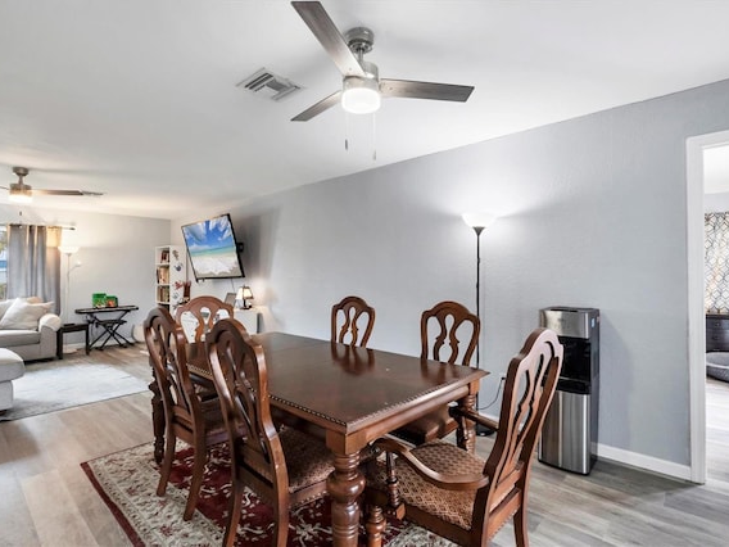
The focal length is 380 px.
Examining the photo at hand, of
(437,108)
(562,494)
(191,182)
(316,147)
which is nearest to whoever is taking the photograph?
(562,494)

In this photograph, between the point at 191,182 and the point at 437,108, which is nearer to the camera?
the point at 437,108

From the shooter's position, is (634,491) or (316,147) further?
(316,147)

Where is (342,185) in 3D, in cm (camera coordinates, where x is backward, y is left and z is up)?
(-433, 25, 101)

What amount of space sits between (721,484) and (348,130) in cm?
338

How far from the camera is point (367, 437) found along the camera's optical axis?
1351 millimetres

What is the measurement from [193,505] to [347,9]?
2.44 m

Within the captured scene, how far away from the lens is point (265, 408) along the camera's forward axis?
1361 mm

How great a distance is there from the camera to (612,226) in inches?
99.0

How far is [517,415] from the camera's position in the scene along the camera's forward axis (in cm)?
120

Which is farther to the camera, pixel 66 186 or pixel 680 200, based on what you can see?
pixel 66 186

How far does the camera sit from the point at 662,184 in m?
2.33

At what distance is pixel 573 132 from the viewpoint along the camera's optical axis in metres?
2.67

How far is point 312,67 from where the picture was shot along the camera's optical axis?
205 centimetres

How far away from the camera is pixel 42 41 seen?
1855 millimetres

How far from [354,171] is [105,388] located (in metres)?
3.65

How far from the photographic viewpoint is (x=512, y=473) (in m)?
1.37

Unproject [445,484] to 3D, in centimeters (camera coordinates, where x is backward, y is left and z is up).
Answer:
(-120, -26, -68)

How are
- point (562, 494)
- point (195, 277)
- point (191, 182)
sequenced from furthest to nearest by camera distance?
point (195, 277) > point (191, 182) > point (562, 494)

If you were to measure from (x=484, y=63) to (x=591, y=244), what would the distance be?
1.46 meters

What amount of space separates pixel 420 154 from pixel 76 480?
3.50m

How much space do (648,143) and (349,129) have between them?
205 centimetres

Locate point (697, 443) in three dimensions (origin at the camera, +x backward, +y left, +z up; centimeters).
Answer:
(-220, -201, -102)
